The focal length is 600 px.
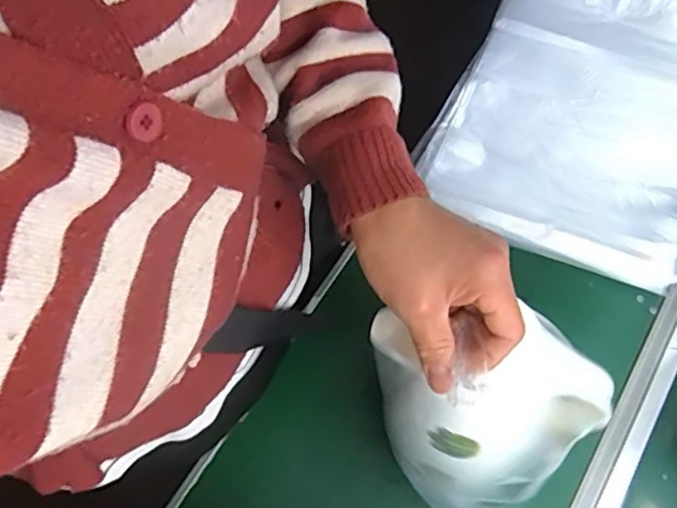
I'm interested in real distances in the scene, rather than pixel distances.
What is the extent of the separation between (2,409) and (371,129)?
222mm

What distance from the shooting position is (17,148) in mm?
203

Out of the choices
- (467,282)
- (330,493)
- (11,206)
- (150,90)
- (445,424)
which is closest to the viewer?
(11,206)

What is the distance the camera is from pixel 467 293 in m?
0.340

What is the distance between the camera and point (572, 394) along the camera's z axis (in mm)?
405

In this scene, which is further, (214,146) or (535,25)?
(535,25)

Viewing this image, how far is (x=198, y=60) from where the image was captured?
260 mm

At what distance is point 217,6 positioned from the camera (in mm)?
256

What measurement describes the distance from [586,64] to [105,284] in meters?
0.694

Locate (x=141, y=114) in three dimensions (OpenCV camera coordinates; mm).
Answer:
(-77, -56, 255)

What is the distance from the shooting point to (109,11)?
8.46 inches

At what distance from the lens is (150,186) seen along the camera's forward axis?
0.261 metres

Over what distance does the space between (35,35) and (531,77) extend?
2.165ft

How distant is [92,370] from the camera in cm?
26.5

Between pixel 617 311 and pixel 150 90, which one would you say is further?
pixel 617 311

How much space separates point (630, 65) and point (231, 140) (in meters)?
0.655

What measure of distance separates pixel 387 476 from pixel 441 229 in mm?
356

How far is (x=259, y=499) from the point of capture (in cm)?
62.3

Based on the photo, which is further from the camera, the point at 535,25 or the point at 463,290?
the point at 535,25

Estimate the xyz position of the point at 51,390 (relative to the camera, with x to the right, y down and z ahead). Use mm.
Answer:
(-109, 53, 252)

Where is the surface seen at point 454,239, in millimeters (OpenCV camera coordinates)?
(68, -8, 338)

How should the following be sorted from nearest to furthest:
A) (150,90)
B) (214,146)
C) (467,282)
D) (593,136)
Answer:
(150,90)
(214,146)
(467,282)
(593,136)

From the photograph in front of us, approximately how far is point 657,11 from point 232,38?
752 millimetres
